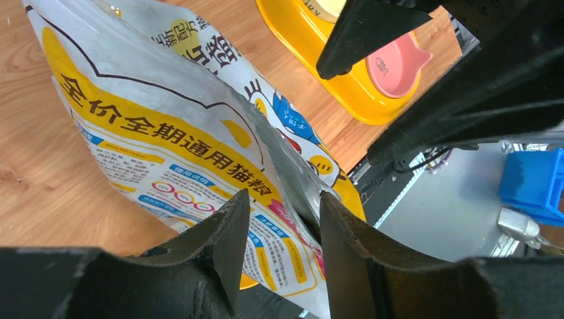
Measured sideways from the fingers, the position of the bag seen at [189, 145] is 59 mm left.
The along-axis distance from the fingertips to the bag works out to 39 mm.
